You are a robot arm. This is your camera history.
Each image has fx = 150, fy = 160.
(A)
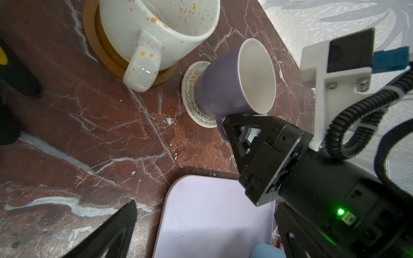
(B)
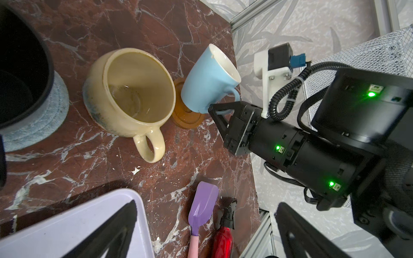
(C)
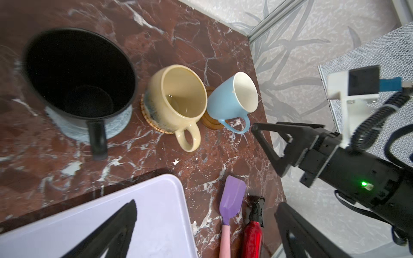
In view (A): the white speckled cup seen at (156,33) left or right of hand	Left
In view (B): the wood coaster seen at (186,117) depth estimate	32.1 centimeters
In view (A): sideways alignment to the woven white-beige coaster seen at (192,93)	1.8 centimeters to the left
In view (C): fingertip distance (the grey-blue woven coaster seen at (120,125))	21.3 centimeters
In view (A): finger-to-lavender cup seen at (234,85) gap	12.2 centimeters
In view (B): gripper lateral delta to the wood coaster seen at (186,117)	3.8 centimeters to the left
